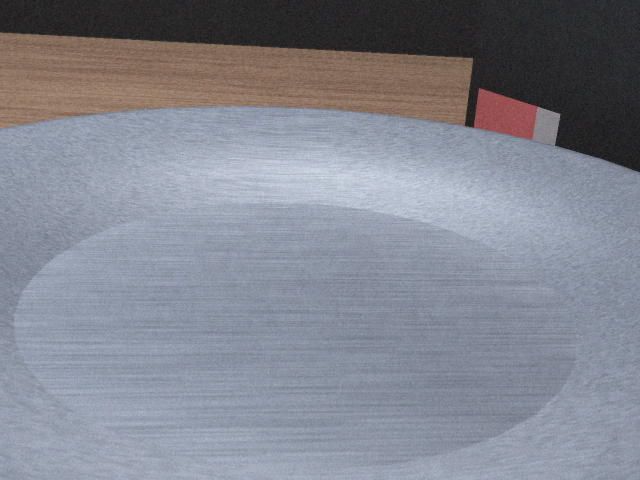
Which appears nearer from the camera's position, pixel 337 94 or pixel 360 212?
pixel 360 212

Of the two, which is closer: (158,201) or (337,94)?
(158,201)

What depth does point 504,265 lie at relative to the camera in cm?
22.8

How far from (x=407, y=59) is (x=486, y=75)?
22.4cm

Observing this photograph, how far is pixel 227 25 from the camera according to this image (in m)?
0.573

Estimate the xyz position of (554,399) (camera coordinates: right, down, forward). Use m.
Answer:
(0.048, 0.033, 0.165)

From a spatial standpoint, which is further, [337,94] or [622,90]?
[337,94]

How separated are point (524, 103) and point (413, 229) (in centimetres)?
11.0

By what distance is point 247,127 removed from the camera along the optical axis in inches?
11.52

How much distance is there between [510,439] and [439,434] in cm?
1.3

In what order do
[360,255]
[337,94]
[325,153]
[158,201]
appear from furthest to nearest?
[337,94] > [325,153] > [158,201] > [360,255]

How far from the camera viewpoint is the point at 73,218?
0.771 ft

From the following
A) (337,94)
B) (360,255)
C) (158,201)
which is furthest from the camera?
(337,94)

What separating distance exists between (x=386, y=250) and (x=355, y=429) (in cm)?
8.9

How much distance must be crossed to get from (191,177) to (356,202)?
0.184 feet

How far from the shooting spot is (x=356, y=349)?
0.180m

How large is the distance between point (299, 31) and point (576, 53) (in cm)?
30.5

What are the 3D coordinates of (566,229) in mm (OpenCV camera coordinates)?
(74, -3, 239)

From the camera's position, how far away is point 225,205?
26.1 centimetres

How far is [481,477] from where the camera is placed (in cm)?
13.5

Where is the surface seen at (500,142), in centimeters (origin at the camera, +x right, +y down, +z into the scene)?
(6.3, -3.4, 28.1)

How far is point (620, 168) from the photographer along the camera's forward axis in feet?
0.830

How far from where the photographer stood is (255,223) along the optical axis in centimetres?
24.7
